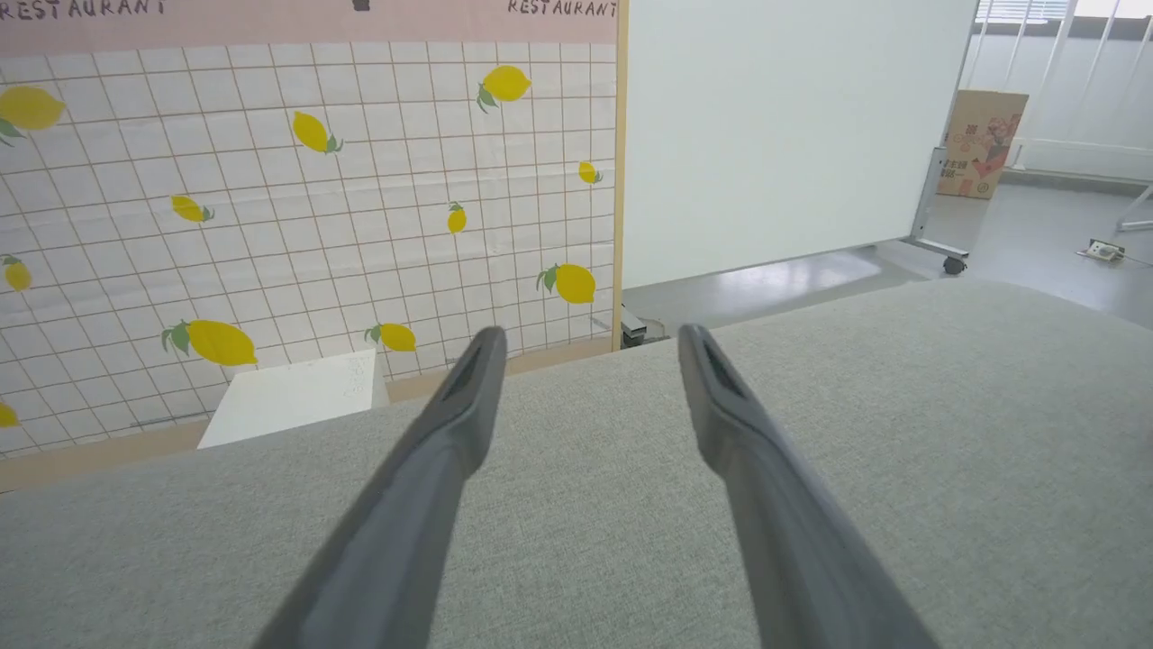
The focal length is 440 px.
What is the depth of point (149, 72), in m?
0.515
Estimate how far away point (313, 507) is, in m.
0.224
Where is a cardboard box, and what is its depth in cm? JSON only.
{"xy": [986, 111], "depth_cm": 192.3}
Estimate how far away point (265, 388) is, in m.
0.670
